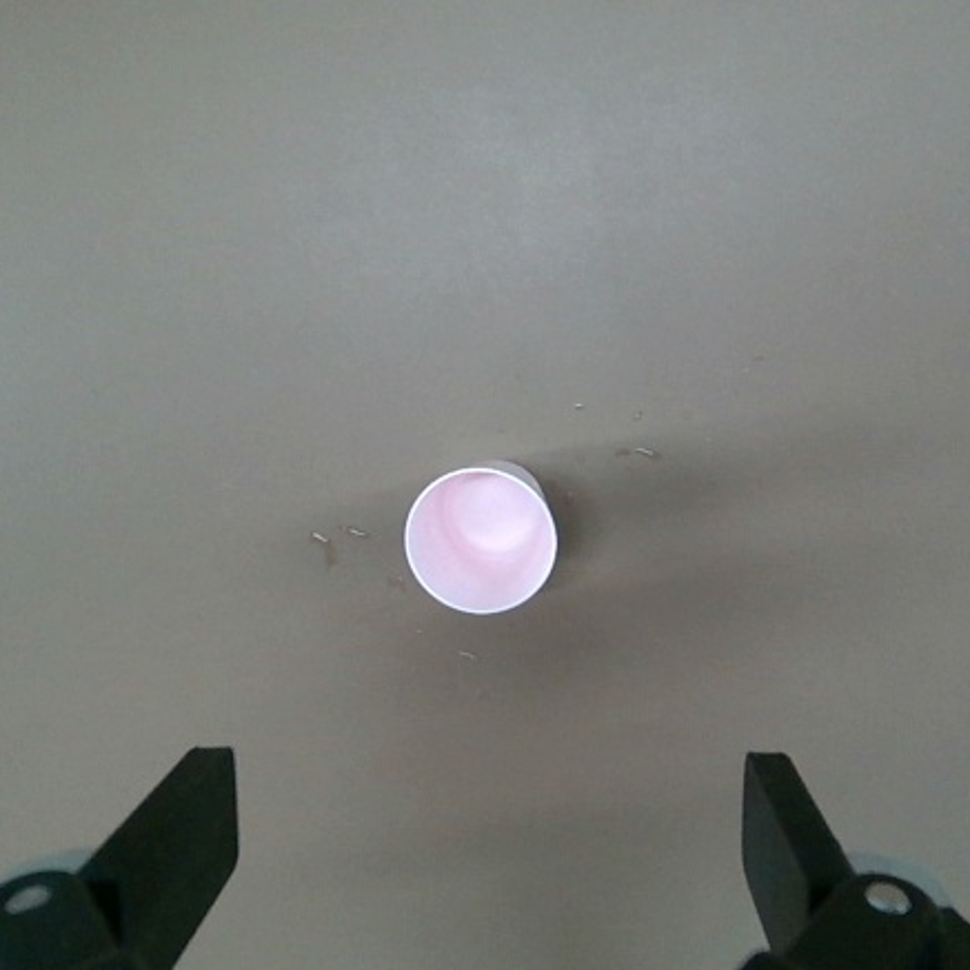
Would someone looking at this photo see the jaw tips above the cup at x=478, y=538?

Nope.

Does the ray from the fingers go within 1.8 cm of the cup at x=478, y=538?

Nope.

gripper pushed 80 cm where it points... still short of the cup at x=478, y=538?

Nope.

